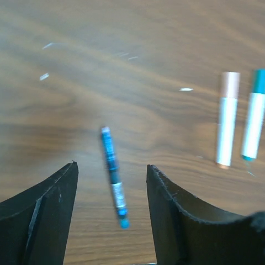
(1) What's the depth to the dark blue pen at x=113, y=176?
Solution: 226 millimeters.
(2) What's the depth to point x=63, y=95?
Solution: 194 millimeters.
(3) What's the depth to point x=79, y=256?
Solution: 236 millimeters.
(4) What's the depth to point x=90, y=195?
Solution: 226 millimeters.
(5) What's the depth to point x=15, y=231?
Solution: 61 millimeters.
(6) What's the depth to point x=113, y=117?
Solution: 218 millimeters.
